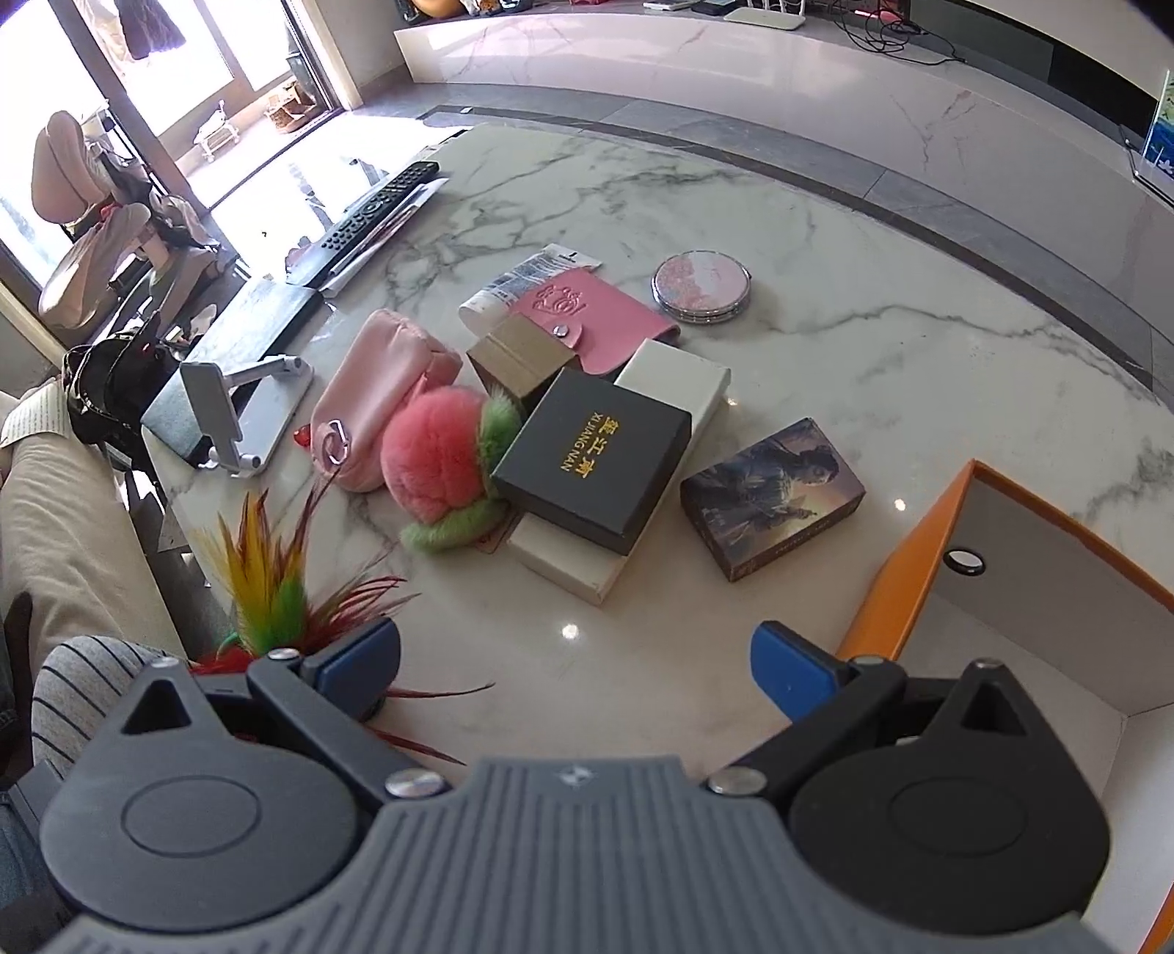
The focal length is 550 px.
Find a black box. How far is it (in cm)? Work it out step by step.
Location: (596, 452)
Edge pixels: (527, 421), (664, 490)
Size in pixels = √((664 - 527)² + (490 - 421)²) = 153 px
Real size ≈ 7.2 cm
Depth = focal length × real size / size in pixels = 550 × 7.2 / 153 = 25.9 cm
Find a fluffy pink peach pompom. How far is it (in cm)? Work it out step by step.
Location: (430, 442)
Edge pixels: (431, 523), (434, 390)
Size in pixels = √((434 - 431)² + (523 - 390)²) = 133 px
Real size ≈ 7.1 cm
Depth = focal length × real size / size in pixels = 550 × 7.1 / 133 = 29.4 cm
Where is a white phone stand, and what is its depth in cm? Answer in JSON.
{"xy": [279, 385], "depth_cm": 40.8}
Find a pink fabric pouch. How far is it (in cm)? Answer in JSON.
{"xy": [393, 362], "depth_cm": 31.4}
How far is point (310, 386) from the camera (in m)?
0.409
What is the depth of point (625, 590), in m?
0.280
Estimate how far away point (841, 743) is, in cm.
6.6
